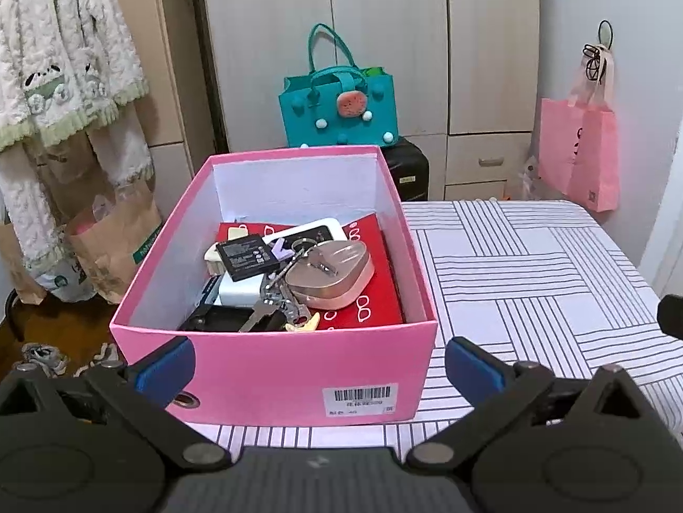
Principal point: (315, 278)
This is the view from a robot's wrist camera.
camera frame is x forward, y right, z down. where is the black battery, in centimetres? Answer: (39.5, -6.7, 0.7)
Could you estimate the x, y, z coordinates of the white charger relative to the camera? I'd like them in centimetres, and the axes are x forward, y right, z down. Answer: (36.5, -7.5, 4.1)
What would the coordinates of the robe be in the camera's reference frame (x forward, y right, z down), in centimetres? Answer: (72.0, -64.7, -43.1)
